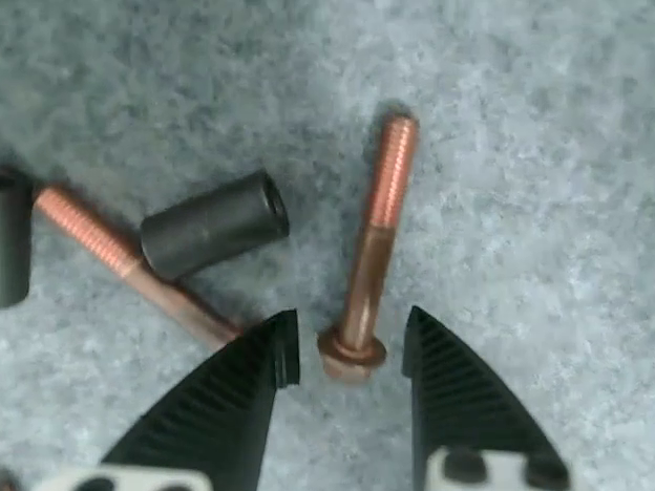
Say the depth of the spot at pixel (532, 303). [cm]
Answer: Approximately 14.6cm
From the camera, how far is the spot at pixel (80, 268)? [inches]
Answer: Approximately 5.4in
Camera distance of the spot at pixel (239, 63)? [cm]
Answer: Approximately 11.5cm
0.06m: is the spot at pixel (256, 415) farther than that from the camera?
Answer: Yes
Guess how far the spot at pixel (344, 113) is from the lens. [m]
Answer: Approximately 0.121m
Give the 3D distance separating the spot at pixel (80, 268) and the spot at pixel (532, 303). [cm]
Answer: Approximately 13.5cm
